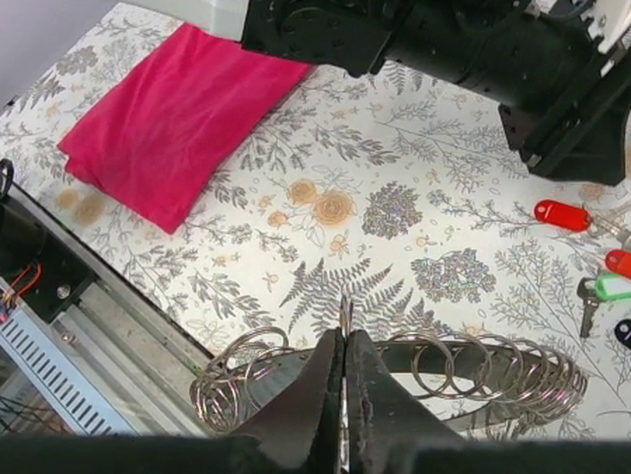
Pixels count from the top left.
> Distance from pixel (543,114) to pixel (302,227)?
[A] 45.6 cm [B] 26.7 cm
B
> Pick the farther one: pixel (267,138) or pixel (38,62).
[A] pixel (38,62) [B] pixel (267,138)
A
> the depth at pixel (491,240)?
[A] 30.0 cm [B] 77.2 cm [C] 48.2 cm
C
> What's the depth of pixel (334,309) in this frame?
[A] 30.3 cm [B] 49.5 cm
B
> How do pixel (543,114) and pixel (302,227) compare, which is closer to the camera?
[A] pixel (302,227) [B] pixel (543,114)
B
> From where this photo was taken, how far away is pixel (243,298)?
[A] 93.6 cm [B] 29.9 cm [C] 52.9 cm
C
